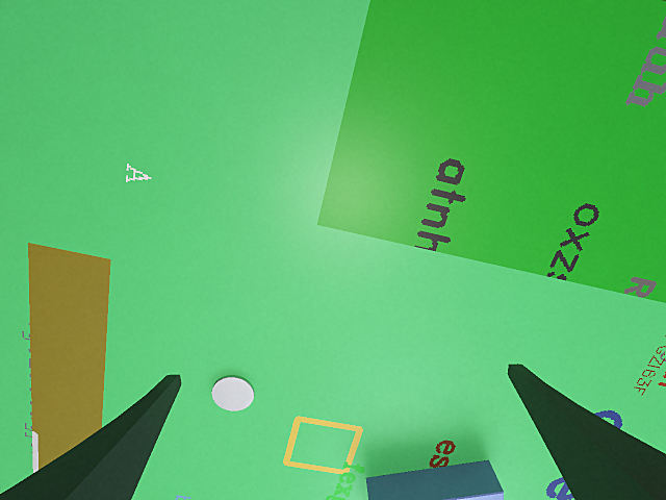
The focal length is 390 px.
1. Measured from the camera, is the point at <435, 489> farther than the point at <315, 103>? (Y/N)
Y.
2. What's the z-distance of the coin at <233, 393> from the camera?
About 8.4 inches.
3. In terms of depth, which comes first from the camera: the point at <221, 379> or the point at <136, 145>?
The point at <136, 145>.
